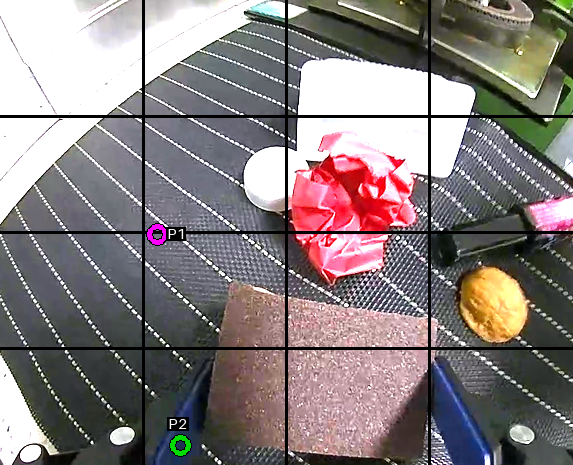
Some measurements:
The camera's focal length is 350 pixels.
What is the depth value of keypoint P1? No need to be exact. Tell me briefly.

Close to 17 centimetres.

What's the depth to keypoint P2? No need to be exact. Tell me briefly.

Its depth is about 7 centimetres.

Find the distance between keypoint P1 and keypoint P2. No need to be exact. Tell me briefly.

That's roughly 11 centimetres.

